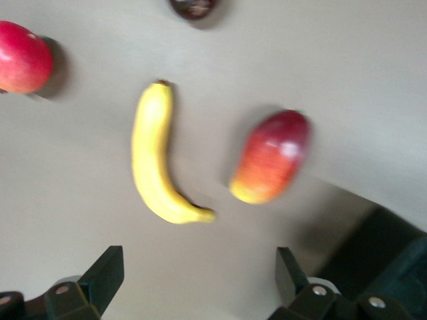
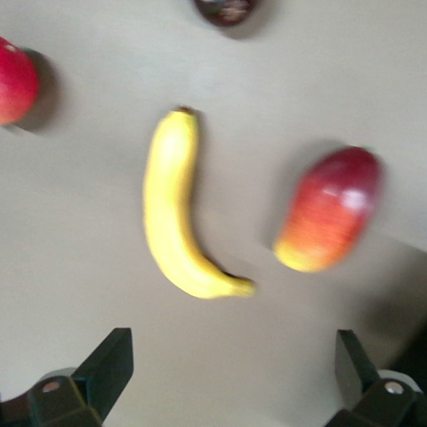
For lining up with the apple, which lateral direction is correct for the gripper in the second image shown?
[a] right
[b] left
b
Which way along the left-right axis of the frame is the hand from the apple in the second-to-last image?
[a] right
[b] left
a
